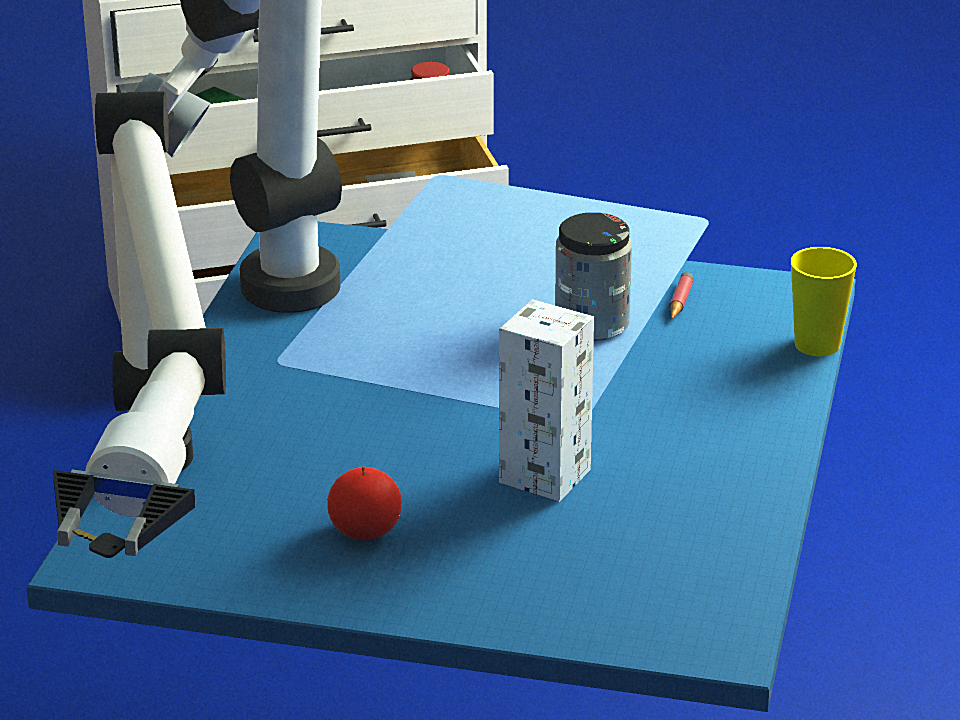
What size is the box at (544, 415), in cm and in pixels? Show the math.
True span: about 20.1 cm
Edge pixels: (542, 495), (547, 304)
Span in the image = sqrt((547 - 542)^2 + (495 - 304)^2) = 191 px
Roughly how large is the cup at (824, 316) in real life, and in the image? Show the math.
True span: about 12.3 cm
Edge pixels: (824, 247), (824, 355)
Span in the image = 355 - 247 = 108 px
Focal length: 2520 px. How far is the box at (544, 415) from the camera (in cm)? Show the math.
Depth = focal length * true span / span in the image = 2520 * 20.1 / 191 = 265.2 cm
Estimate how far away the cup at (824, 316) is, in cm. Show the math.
Depth = focal length * true span / span in the image = 2520 * 12.3 / 108 = 287.0 cm
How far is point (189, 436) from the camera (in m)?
2.657
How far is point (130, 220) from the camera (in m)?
2.441
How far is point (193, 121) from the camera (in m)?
3.103
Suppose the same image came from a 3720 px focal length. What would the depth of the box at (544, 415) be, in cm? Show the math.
Depth = focal length * true span / span in the image = 3720 * 20.1 / 191 = 391.5 cm
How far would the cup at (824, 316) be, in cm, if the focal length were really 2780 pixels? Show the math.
Depth = focal length * true span / span in the image = 2780 * 12.3 / 108 = 316.6 cm
